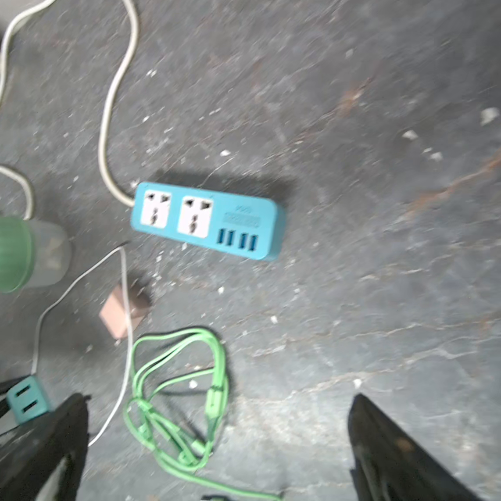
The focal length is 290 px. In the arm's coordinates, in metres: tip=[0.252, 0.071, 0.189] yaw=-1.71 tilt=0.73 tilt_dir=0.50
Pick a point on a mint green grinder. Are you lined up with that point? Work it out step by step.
Mint green grinder: at (5, 254)
Where the gripper would land if lowered straight down: (323, 324)
Error right in the picture ≈ -0.323 m
Error up in the picture ≈ 0.058 m
Picture right, in the arm's axes = (cos(yaw), sin(yaw)) = (cos(-1.71), sin(-1.71)) = (-0.139, -0.990)
Picture up, in the arm's axes = (-sin(yaw), cos(yaw)) = (0.990, -0.139)
Move = error right * picture right + error up * picture up = -0.323 * (-0.139, -0.990) + 0.058 * (0.990, -0.139) = (0.102, 0.312) m
Goal = tip + move = (0.252, 0.071) + (0.102, 0.312) = (0.354, 0.383) m
Distance to move = sqrt(0.102^2 + 0.312^2) = 0.328 m
Lined up (within 0.02 m)? 0.328 >= 0.02, so no
